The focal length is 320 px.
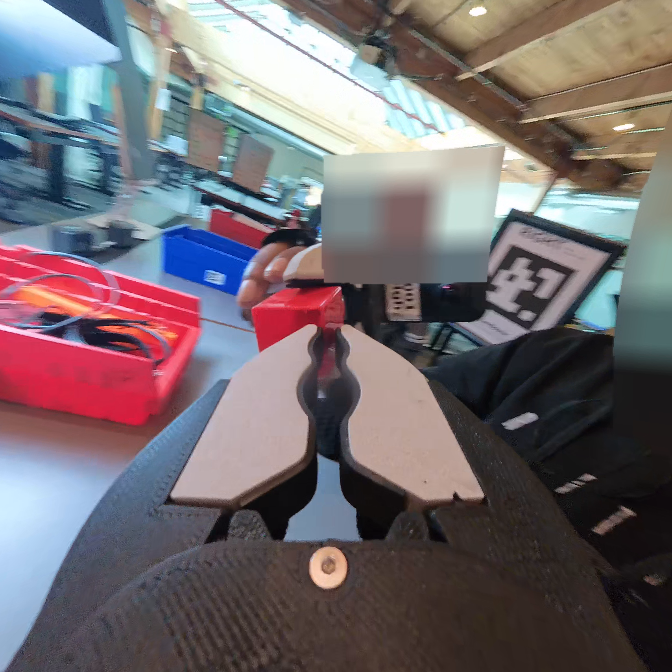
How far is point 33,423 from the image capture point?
326 mm

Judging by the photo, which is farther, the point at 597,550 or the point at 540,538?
the point at 597,550

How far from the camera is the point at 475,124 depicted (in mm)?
5022

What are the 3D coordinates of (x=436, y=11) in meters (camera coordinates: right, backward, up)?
(1.170, -3.975, 3.820)

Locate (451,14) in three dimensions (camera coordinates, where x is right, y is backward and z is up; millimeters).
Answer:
(1332, -3909, 3713)

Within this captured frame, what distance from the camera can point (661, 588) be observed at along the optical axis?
0.755 feet

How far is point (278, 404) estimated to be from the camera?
85 millimetres

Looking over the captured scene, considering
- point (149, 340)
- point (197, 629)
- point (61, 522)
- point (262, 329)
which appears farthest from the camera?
point (149, 340)

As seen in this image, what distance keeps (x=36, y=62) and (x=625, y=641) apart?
69.3 centimetres

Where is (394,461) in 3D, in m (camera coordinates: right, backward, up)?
(0.013, -0.070, -0.028)

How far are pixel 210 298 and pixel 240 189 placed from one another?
3024mm

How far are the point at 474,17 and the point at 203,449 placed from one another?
5468mm

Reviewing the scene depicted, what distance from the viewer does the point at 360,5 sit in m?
4.158

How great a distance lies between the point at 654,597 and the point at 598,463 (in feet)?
0.341

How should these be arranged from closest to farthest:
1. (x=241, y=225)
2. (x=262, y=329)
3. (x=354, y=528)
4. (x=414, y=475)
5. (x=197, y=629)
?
(x=197, y=629) → (x=414, y=475) → (x=262, y=329) → (x=354, y=528) → (x=241, y=225)

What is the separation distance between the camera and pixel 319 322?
130 mm

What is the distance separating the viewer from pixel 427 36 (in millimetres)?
4405

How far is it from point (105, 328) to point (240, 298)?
1.131 ft

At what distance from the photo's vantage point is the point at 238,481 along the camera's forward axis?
65 mm

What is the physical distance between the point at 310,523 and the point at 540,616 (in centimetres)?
35.2

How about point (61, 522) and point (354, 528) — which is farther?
point (354, 528)

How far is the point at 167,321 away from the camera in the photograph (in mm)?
512

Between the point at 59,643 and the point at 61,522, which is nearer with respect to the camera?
the point at 59,643
